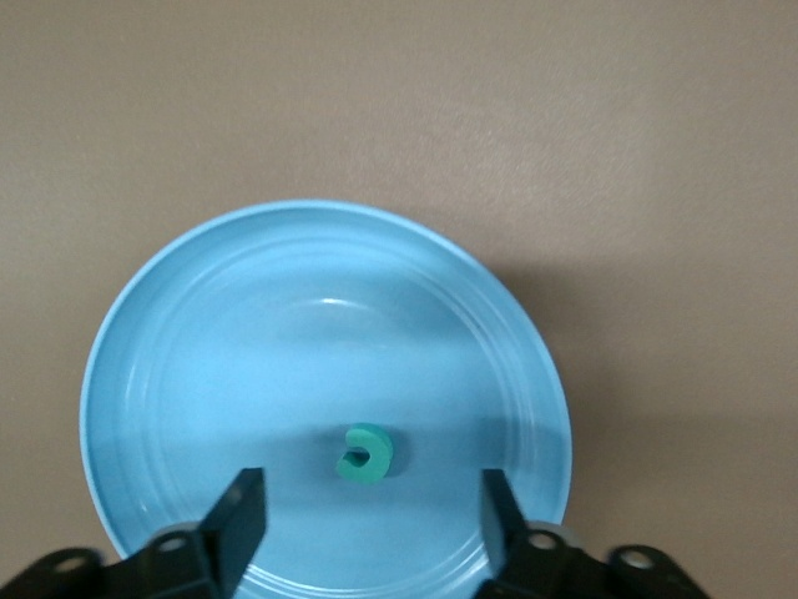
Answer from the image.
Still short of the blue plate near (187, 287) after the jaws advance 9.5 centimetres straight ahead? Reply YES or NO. NO
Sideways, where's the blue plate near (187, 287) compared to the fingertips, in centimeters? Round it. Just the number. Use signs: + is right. -8
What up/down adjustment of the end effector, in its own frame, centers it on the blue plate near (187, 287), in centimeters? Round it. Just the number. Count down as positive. -7
